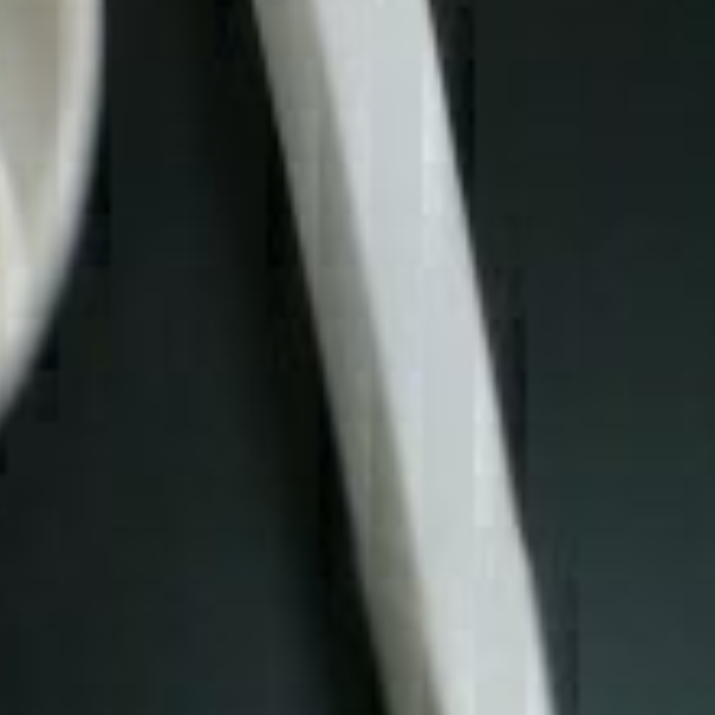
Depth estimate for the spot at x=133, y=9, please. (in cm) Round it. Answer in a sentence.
From the viewpoint of this photo, the spot at x=133, y=9 is 19cm away.
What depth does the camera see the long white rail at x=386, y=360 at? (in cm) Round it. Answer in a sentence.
In this image, the depth of the long white rail at x=386, y=360 is roughly 18cm.
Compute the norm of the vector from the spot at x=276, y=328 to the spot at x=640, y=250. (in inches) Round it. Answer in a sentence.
As the crow flies, the spot at x=276, y=328 to the spot at x=640, y=250 is 3in.
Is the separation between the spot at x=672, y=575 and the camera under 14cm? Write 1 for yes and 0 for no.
0
